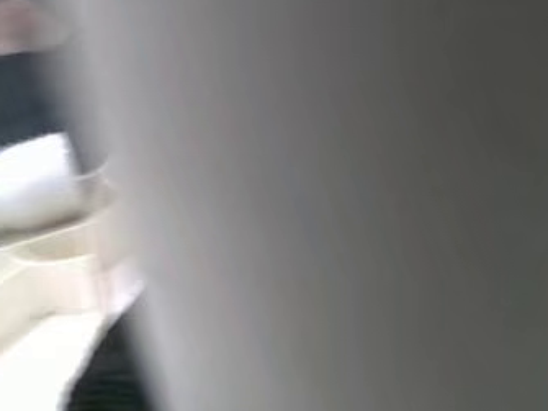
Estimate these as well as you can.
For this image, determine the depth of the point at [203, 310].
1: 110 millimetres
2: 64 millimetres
2
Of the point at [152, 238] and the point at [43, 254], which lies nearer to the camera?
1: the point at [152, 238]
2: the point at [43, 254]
1
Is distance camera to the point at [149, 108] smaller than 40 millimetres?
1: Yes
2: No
2
